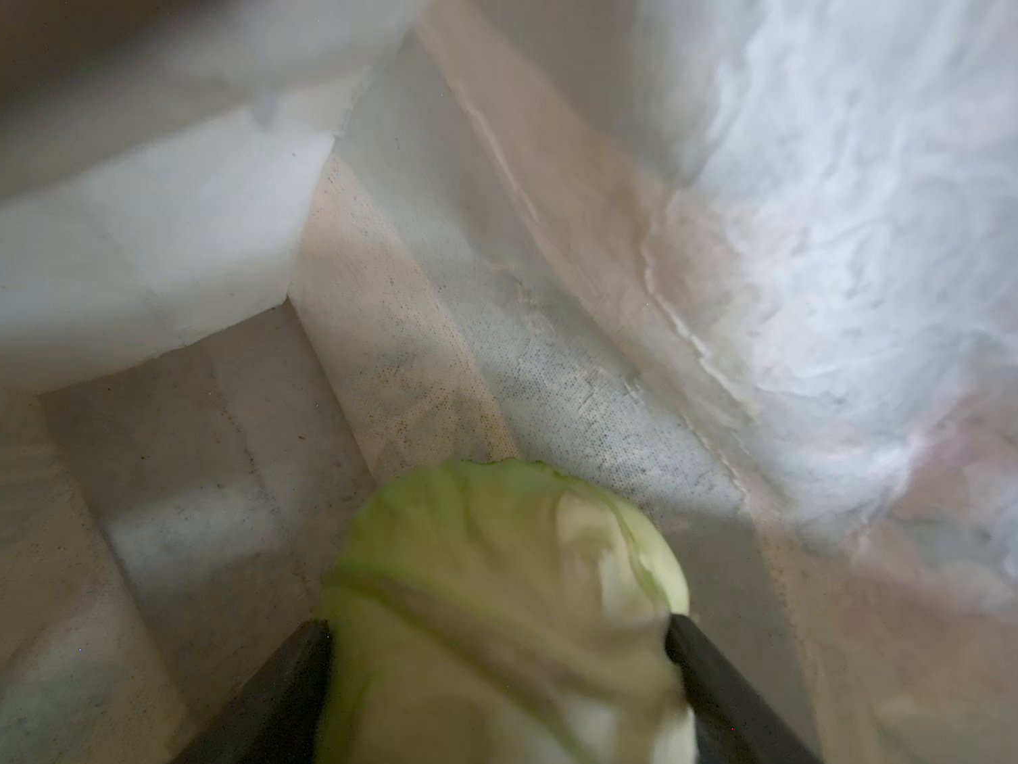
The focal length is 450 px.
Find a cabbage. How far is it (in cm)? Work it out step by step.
Location: (505, 587)
Endpoints: (333, 635), (664, 635)
Span in the image = 664 − 333 = 331 px
Real span ≈ 6.0 cm
Depth = focal length × real span / span in the image = 450 × 6.0 / 331 = 8.2 cm
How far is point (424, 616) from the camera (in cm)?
7.9
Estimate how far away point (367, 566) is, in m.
0.091
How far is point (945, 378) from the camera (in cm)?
6.4
